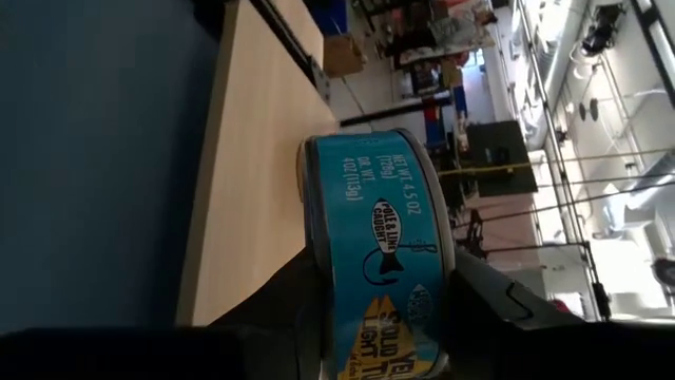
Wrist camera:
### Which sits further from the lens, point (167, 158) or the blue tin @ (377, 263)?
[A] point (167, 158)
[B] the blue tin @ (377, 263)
A

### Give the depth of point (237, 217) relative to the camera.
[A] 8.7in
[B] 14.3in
A

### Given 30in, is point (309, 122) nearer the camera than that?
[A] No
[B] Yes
B

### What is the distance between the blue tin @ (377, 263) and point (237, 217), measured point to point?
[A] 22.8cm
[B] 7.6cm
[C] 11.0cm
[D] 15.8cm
D

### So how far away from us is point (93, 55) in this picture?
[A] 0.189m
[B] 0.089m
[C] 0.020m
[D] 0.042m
A

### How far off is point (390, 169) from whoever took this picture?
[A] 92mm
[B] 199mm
A

